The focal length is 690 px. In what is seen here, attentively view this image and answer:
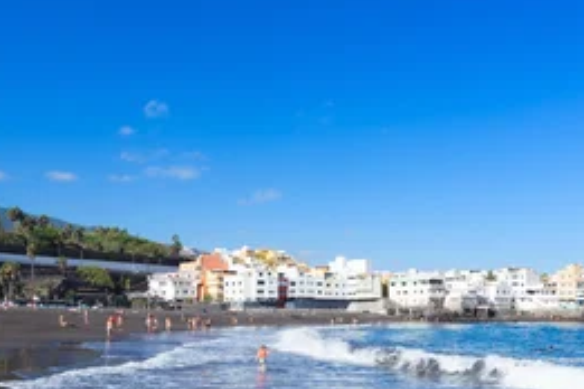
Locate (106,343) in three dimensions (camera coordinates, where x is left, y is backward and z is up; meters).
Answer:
(9.48, -34.32, -7.67)

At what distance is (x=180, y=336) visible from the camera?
43478 millimetres

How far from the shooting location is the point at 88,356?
989 inches

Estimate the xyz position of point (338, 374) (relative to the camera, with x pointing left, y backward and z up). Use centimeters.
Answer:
(-148, -2145, -576)

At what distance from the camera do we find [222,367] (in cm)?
2187

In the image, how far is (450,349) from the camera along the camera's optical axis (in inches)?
1399

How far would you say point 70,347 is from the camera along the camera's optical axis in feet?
97.3

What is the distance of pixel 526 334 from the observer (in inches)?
2405

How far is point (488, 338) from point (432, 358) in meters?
29.5

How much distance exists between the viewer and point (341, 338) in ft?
150

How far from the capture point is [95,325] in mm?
51470

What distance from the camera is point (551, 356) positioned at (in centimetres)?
3106

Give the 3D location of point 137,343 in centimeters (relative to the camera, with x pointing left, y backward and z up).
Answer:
(804, -3508, -783)
